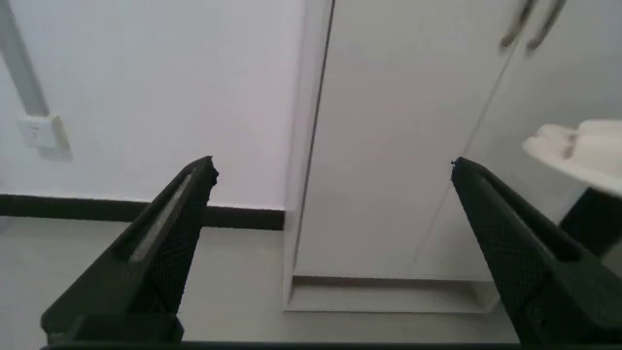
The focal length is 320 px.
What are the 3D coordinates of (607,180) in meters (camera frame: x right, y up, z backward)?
(0.243, -0.002, -0.251)

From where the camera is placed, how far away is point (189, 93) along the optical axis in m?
0.639

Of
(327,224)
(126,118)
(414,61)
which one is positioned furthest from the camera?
(126,118)

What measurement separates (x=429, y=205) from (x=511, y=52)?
25.4cm

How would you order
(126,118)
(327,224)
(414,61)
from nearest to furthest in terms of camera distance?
(414,61), (327,224), (126,118)

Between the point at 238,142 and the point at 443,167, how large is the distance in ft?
1.418

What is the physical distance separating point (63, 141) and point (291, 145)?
488 millimetres

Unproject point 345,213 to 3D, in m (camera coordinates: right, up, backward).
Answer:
(0.061, -0.059, -0.524)

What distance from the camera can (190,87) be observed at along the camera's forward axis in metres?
0.633

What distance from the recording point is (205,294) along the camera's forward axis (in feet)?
2.233

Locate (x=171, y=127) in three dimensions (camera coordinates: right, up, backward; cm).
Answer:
(-29.6, 10.8, -67.5)

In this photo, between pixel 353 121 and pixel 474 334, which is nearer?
pixel 353 121

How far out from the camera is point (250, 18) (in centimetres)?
57.5

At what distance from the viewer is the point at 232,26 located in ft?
1.903

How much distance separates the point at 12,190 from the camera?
72.3cm

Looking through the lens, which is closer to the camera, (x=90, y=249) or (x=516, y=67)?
(x=516, y=67)

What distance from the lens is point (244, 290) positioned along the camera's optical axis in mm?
701

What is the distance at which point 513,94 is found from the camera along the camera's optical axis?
16.78 inches

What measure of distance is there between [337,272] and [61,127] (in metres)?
0.646

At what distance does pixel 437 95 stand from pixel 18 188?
0.910 meters

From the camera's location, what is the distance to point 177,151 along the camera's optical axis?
0.705 meters

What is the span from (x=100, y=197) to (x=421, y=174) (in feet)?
2.396

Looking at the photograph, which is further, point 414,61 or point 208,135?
point 208,135
